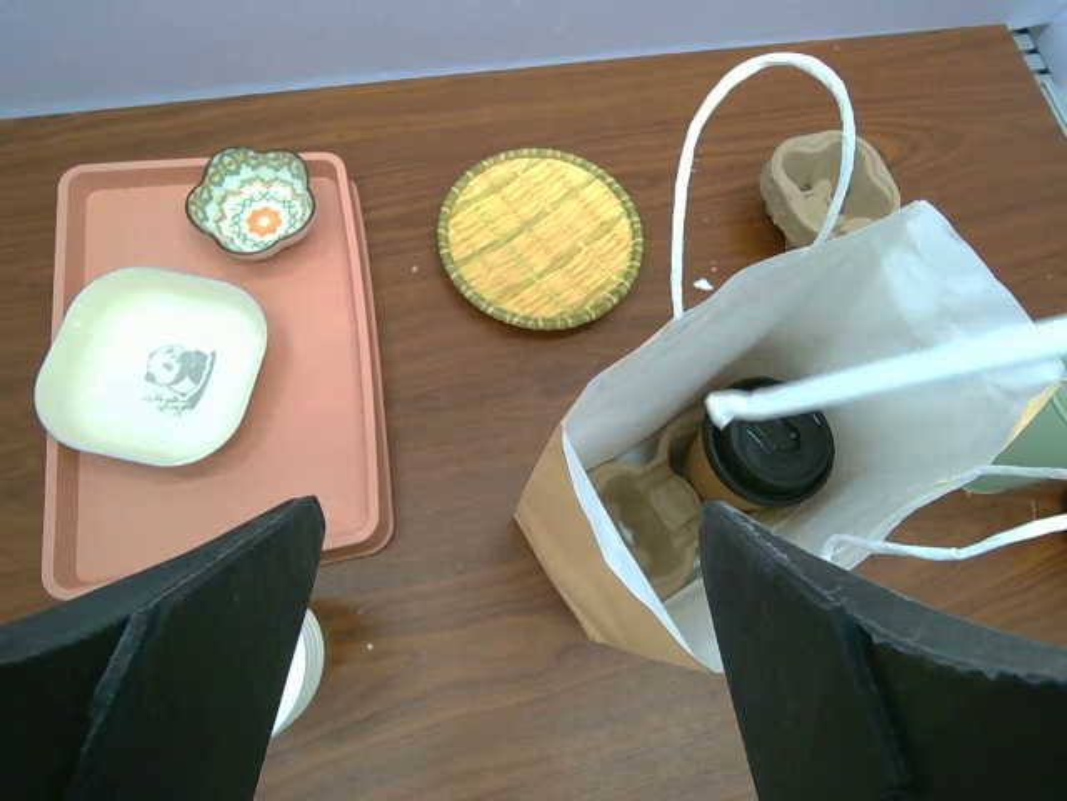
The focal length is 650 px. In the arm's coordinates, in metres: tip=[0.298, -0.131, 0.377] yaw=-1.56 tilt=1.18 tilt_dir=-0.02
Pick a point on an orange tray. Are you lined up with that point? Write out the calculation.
Orange tray: pixel (309, 438)
Going straight down, the gripper lands at: (487, 596)
Gap right in the image ≈ -0.140 m
Gap up in the image ≈ 0.115 m
Image right, in the arm's axes = (cos(yaw), sin(yaw)) = (cos(-1.56), sin(-1.56)) = (0.011, -1.000)
Image up, in the arm's axes = (-sin(yaw), cos(yaw)) = (1.000, 0.011)
Move = gap right × image right + gap up × image up = -0.140 × (0.011, -1.000) + 0.115 × (1.000, 0.011) = (0.113, 0.141) m
Target = tip + move = (0.298, -0.131) + (0.113, 0.141) = (0.411, 0.010) m
Distance to move = √(0.113² + 0.141²) = 0.181 m
Lined up (within 0.02 m)? 0.181 ≥ 0.02, so no
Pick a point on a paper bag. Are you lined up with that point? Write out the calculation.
Paper bag: pixel (894, 287)
Going straight down, the gripper lands at: (487, 596)
Gap right in the image ≈ 0.208 m
Gap up in the image ≈ 0.146 m
Image right, in the arm's axes = (cos(yaw), sin(yaw)) = (cos(-1.56), sin(-1.56)) = (0.011, -1.000)
Image up, in the arm's axes = (-sin(yaw), cos(yaw)) = (1.000, 0.011)
Move = gap right × image right + gap up × image up = 0.208 × (0.011, -1.000) + 0.146 × (1.000, 0.011) = (0.148, -0.206) m
Target = tip + move = (0.298, -0.131) + (0.148, -0.206) = (0.446, -0.337) m
Distance to move = √(0.148² + (-0.206)²) = 0.254 m
Lined up (within 0.02 m)? 0.254 ≥ 0.02, so no
